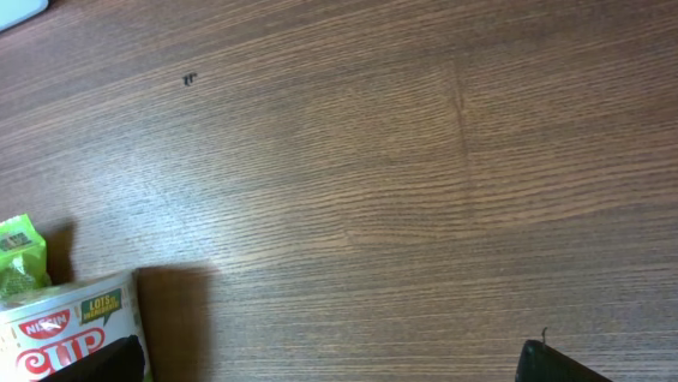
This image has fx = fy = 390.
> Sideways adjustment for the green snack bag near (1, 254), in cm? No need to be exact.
Measured sideways from the fingers, the position of the green snack bag near (1, 254) is 24 cm to the left.
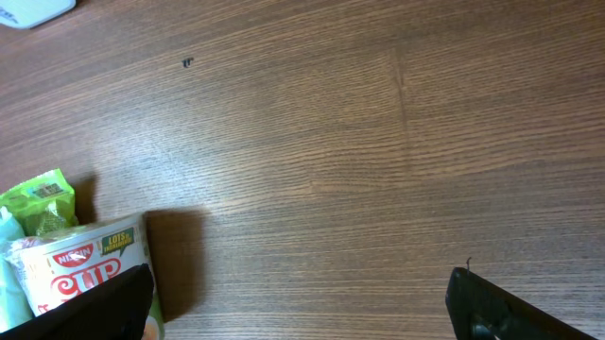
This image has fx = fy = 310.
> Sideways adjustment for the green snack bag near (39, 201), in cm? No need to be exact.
Measured sideways from the fingers, the position of the green snack bag near (39, 201) is 24 cm to the left.
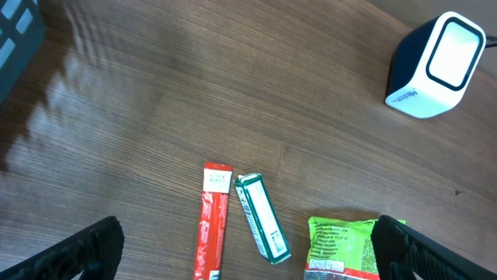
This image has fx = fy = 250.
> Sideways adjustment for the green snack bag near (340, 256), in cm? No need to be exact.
Measured sideways from the fingers, the position of the green snack bag near (340, 256) is 11 cm to the right.
